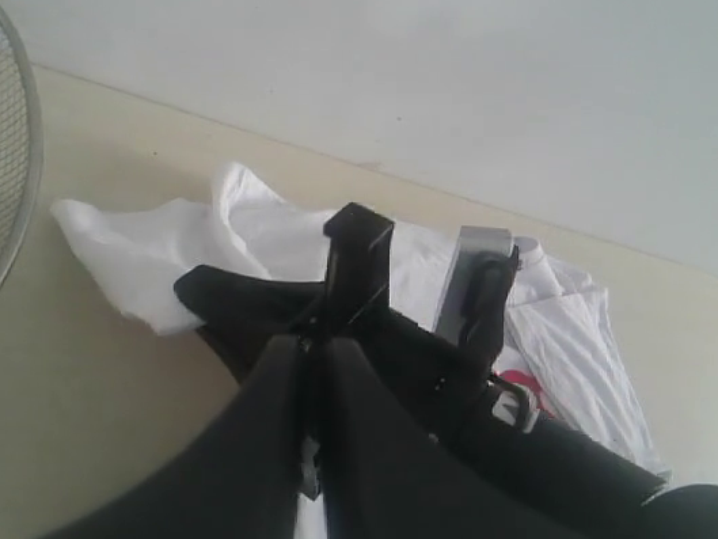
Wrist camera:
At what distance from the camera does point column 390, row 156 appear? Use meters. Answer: about 0.609 meters
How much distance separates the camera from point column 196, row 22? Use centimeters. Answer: about 45.3 centimeters
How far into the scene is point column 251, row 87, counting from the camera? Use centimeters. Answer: about 51.2 centimeters
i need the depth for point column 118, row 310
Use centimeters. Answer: about 38.1 centimeters
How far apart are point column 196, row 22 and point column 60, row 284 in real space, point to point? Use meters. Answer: about 0.201 meters
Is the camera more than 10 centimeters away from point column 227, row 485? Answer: nope
